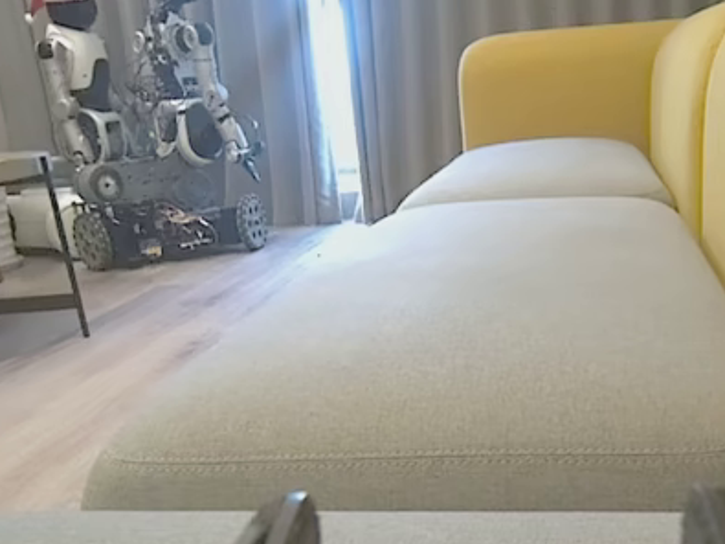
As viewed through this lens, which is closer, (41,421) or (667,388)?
(667,388)

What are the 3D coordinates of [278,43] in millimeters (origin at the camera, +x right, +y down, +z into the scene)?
(-317, -885, 3896)

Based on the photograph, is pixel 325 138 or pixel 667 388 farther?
pixel 325 138

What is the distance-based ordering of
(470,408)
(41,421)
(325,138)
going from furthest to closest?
(325,138)
(41,421)
(470,408)

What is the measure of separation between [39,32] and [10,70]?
381 millimetres

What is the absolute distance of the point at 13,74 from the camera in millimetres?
4112

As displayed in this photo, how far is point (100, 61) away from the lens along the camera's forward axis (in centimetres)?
384.9

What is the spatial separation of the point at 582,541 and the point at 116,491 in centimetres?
40.5

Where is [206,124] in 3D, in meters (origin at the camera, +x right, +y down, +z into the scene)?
(-0.557, -0.523, 3.583)

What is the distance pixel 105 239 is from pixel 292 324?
2696 mm

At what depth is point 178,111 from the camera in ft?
11.742

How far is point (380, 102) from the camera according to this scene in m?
3.863

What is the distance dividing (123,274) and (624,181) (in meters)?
1.943

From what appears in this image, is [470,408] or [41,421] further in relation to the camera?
[41,421]

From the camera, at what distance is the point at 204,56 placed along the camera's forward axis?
3581mm

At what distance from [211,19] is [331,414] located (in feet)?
11.035

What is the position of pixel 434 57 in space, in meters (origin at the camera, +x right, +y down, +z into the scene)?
(0.295, -0.831, 3.787)

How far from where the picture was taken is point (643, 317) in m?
0.821

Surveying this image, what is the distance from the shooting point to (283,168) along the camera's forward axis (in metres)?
3.980

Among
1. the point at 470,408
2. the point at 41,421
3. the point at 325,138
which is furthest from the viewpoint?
the point at 325,138

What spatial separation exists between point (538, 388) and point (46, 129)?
3783mm

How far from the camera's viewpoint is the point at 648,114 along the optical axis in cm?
271.9

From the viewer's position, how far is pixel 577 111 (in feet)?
9.259
